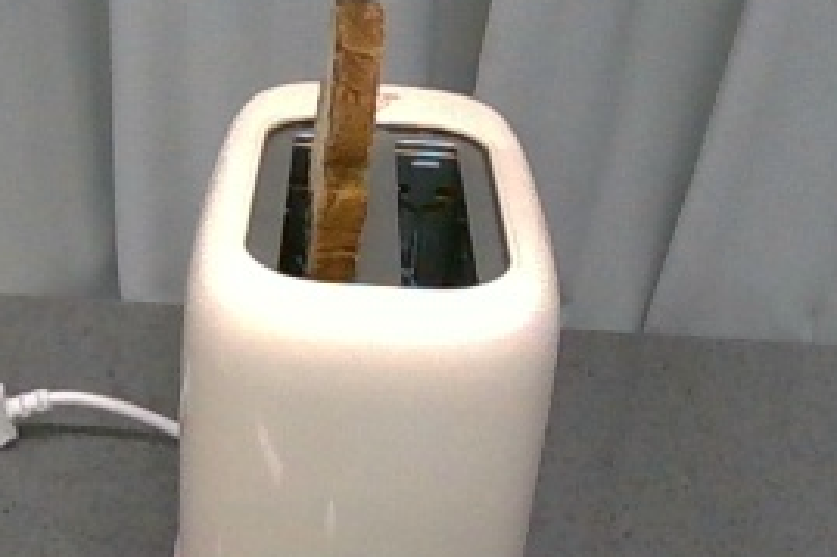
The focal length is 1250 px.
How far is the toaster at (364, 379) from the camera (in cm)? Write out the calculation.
Physical size ~ 12.3 cm
Endpoints: (185, 373), (549, 387)
Size in the image = sqrt((549 - 185)**2 + (387 - 373)**2) = 364 px
Distance = focal length * physical size / size in the image = 1250 * 12.3 / 364 = 42.2 cm
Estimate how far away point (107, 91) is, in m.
0.680
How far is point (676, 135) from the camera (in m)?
0.664
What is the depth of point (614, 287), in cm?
71.3
